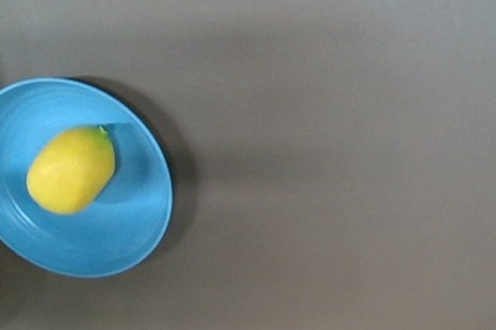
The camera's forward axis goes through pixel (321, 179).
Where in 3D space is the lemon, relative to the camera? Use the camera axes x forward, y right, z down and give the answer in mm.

(444, -212, -13)

